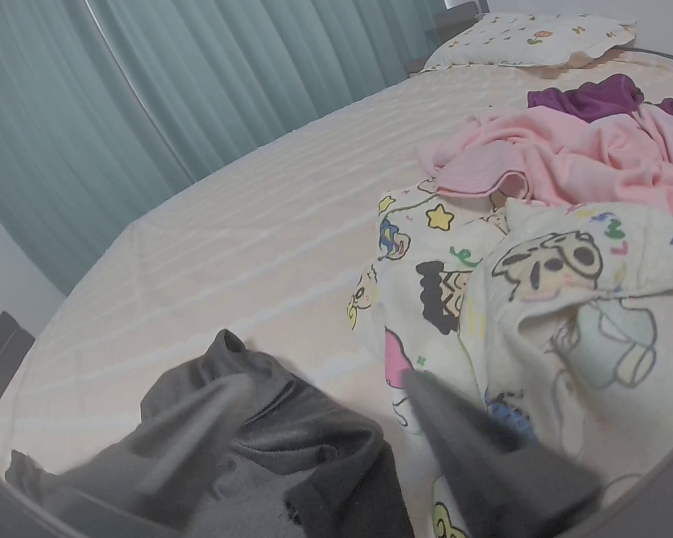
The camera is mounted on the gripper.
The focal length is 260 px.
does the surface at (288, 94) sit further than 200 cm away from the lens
No
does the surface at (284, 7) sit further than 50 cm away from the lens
Yes
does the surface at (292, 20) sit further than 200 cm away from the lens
No
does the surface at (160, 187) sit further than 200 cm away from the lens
No
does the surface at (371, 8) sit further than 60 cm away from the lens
Yes
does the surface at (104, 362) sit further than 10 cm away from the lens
Yes
